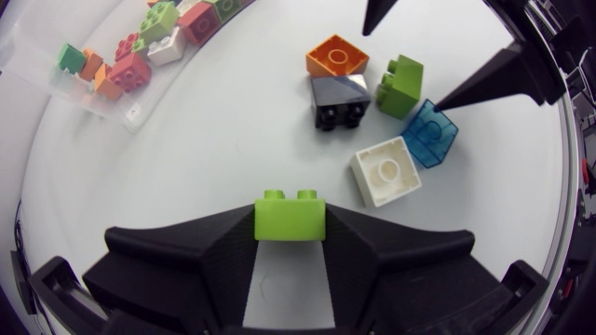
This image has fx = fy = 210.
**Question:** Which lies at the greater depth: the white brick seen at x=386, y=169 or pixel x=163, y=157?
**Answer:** Pixel x=163, y=157.

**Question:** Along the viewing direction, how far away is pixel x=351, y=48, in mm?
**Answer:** 131 millimetres.

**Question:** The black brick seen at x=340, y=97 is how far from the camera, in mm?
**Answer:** 110 millimetres.

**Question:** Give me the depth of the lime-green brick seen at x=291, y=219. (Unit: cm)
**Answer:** 8.8 centimetres.

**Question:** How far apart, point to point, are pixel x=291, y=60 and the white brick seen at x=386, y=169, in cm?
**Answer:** 10.9 centimetres.

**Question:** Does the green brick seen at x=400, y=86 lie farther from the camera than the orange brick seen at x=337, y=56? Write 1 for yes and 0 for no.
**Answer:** 0

